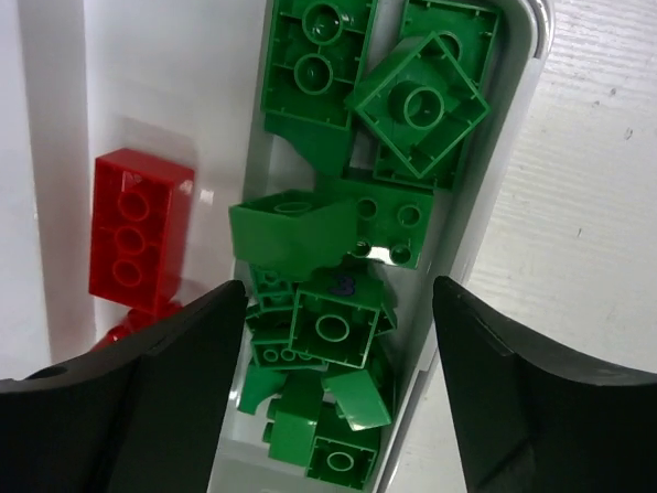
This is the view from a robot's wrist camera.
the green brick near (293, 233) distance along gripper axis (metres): 0.007
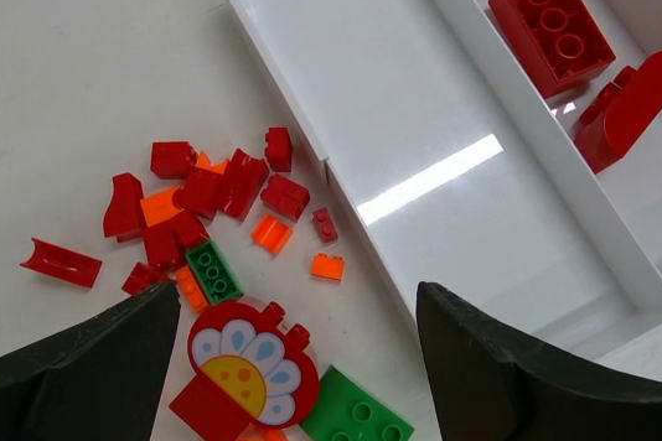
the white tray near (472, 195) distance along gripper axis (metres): 0.093
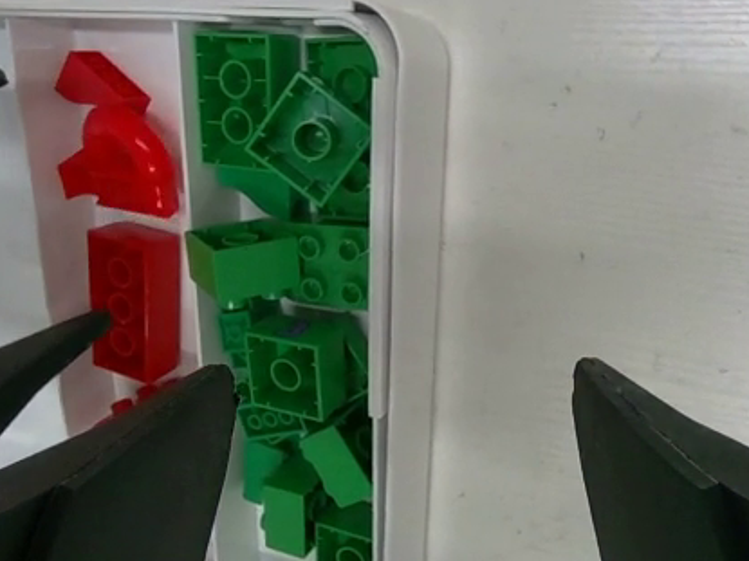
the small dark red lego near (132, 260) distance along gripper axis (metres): 0.116
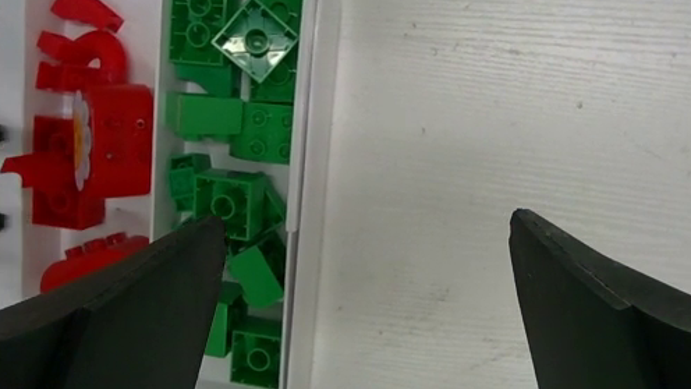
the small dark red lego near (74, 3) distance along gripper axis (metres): 0.180
